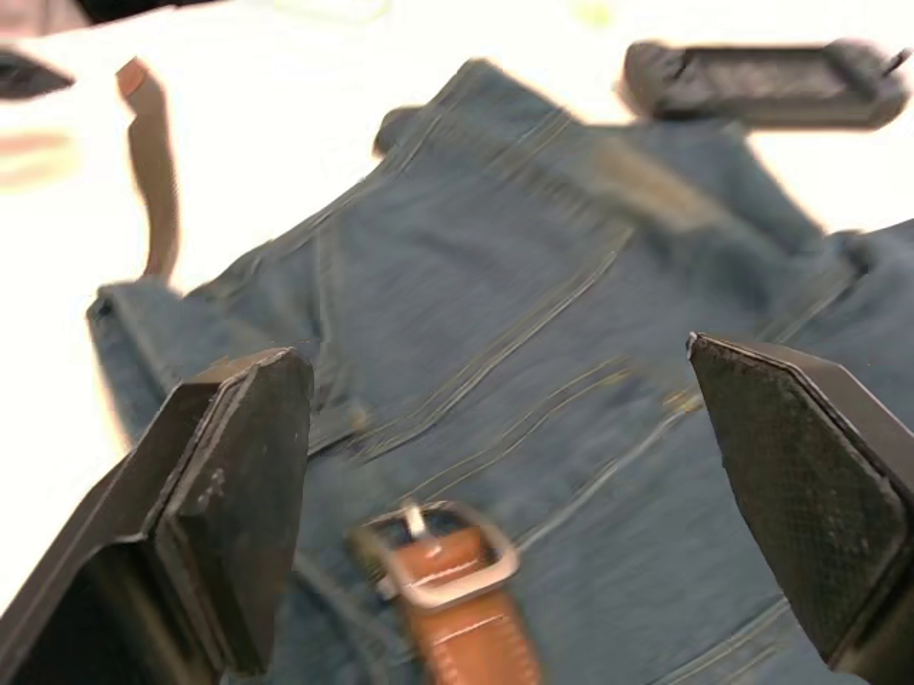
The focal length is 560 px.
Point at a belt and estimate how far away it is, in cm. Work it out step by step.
Location: (446, 578)
Endpoints: (411, 629), (517, 563)
Apparent span = √((517 - 411)² + (629 - 563)²) = 125 px
Actual span ≈ 4.0 cm
Distance = focal length · actual span / apparent span = 560 · 4.0 / 125 = 17.9 cm
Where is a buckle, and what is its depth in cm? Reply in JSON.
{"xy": [366, 538], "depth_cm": 18.7}
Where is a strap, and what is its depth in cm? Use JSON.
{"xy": [471, 641], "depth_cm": 16.3}
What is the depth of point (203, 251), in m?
0.275
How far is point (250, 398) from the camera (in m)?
0.072
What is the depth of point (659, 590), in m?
0.187
